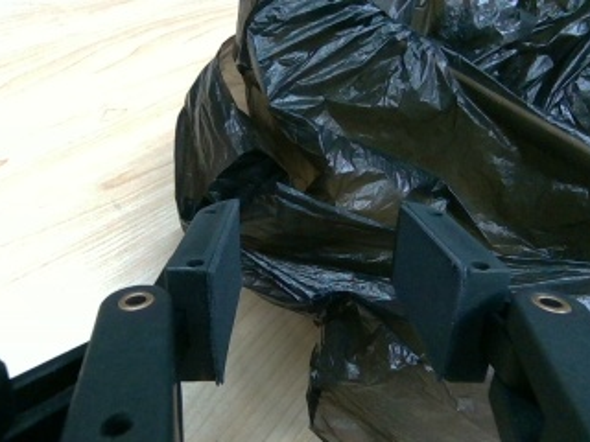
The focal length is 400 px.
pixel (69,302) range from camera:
7.8 in
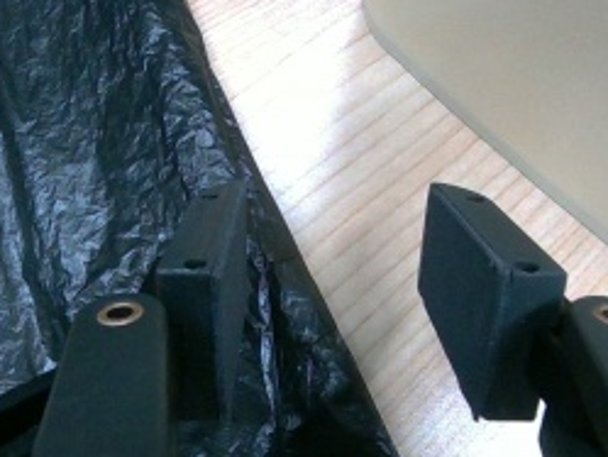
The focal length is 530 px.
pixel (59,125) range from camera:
5.3 in
